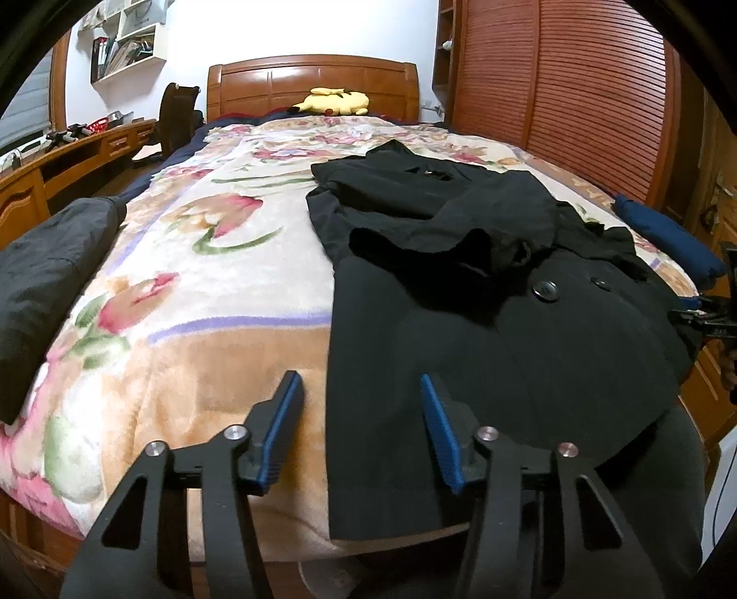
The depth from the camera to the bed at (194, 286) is 0.197 metres.
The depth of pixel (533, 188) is 0.346 metres.
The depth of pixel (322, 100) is 1.371 metres.
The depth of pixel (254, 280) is 0.208 metres.
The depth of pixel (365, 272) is 0.180 metres.
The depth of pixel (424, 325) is 0.154 metres.
